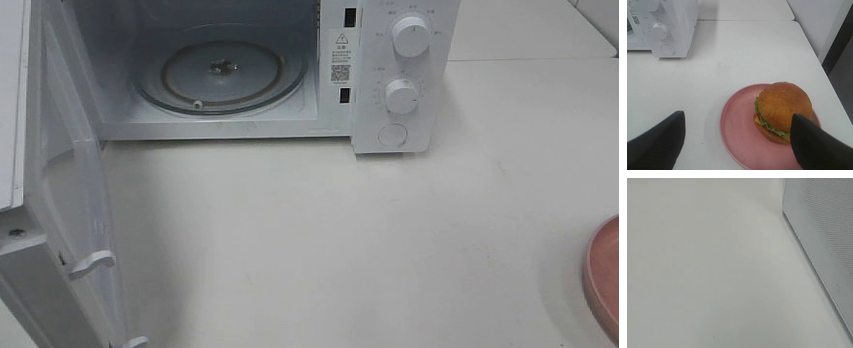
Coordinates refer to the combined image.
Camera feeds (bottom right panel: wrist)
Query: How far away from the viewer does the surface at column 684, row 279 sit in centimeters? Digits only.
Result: 46.7
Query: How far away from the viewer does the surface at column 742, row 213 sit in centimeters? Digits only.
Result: 55.8
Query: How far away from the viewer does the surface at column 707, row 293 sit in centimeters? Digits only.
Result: 45.5
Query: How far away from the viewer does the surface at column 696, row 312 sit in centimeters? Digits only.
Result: 43.5
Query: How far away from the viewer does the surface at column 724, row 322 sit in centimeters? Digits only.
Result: 42.8
